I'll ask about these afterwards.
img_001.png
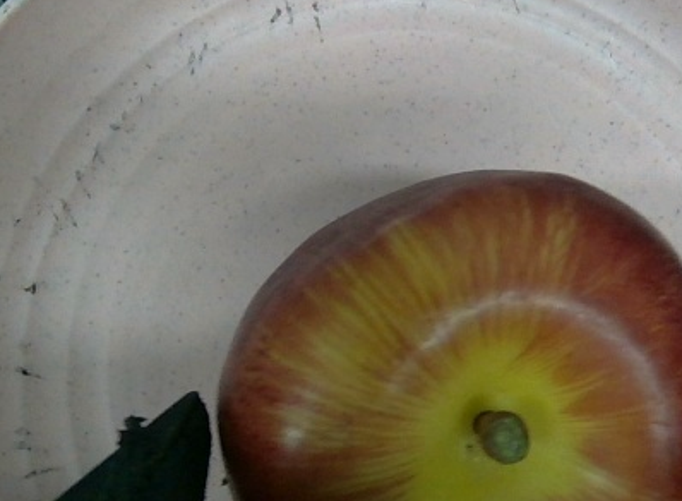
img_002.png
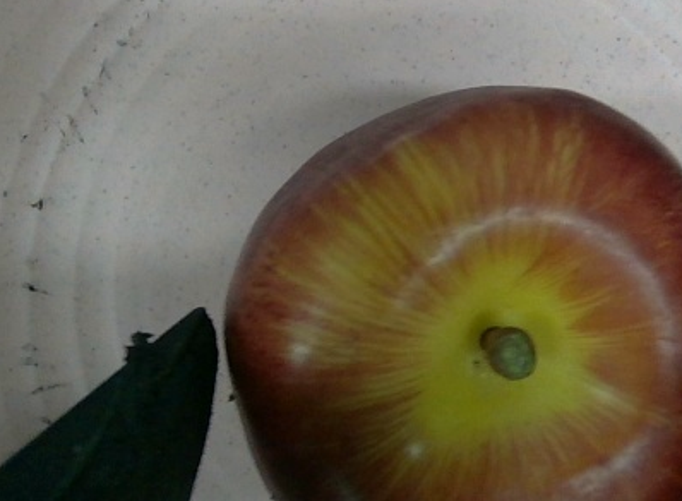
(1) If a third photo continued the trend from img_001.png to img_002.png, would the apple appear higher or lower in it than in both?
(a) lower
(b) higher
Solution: (b) higher
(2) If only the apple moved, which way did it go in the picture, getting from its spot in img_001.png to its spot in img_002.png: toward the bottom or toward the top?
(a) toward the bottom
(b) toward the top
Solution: (b) toward the top
